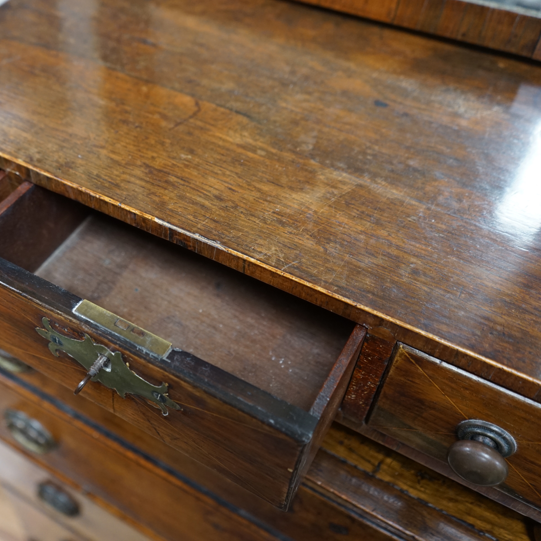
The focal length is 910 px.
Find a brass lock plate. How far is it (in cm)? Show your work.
Position in the image: (109, 370)
Edge pixels: (38, 327), (179, 410)
Span in pixels = √((179 − 38)² + (410 − 327)²) = 164 px
Real span ≈ 8.4 cm
Distance = focal length × real span ÷ span in pixels = 910 × 8.4 ÷ 164 = 46.6 cm
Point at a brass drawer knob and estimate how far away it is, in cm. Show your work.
Position in the image: (481, 452)
Edge pixels: (470, 420), (492, 485)
Span in pixels = √((492 − 470)² + (485 − 420)²) = 69 px
Real span ≈ 3.4 cm
Distance = focal length × real span ÷ span in pixels = 910 × 3.4 ÷ 69 = 44.8 cm
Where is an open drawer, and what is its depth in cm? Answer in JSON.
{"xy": [159, 334], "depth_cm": 52.7}
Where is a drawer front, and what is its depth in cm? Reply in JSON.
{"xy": [186, 378], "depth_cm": 43.8}
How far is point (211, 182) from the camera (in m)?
0.500
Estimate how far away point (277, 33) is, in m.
0.610
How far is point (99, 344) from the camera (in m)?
0.462
